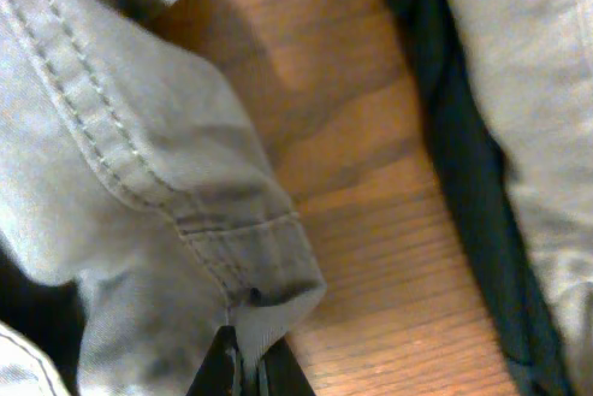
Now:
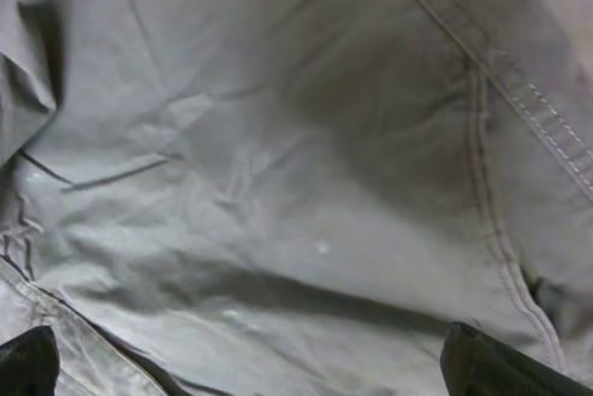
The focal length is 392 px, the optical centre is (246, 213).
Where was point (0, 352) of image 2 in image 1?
on the gripper
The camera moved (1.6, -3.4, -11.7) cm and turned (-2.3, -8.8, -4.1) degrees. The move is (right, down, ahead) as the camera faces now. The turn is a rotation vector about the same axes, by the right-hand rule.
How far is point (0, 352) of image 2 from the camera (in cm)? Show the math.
In image 1: it moves with the camera, so can't triangulate
Depth ≈ 7.8 cm
